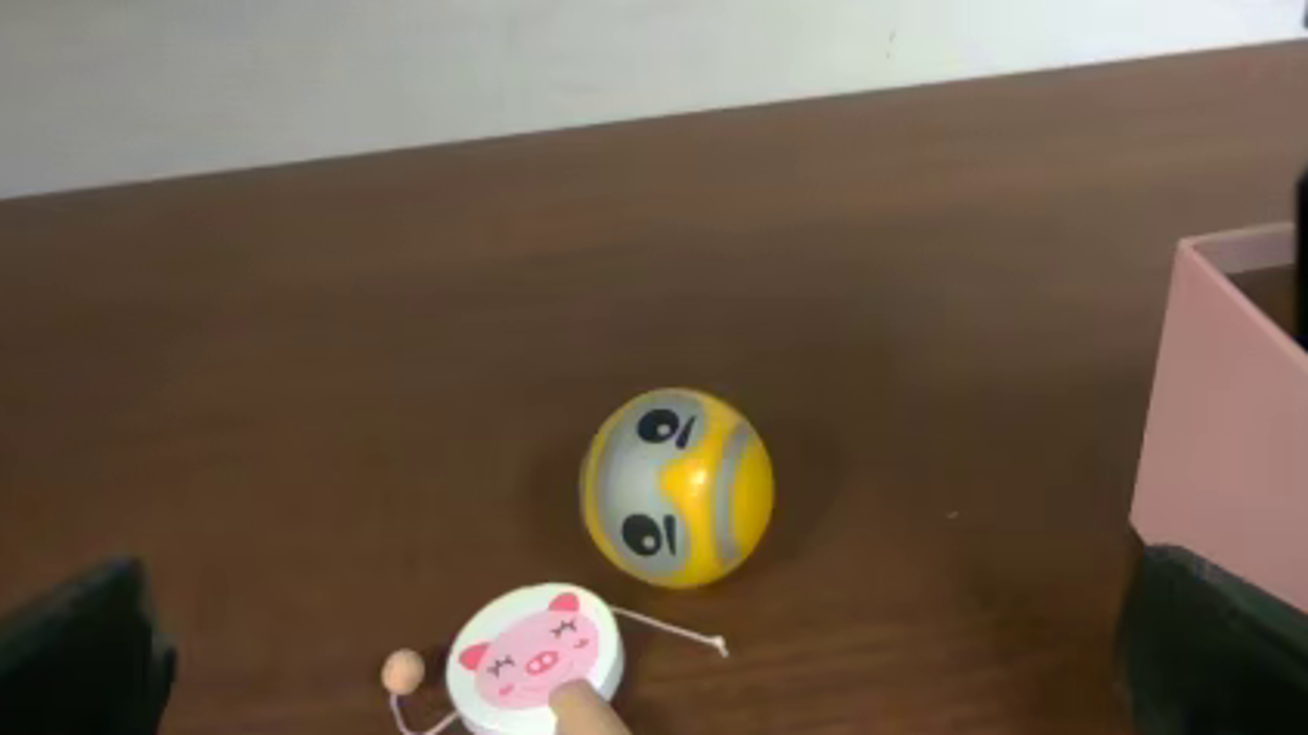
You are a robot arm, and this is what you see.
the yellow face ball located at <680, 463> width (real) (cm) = 6
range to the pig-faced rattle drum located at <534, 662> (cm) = 28
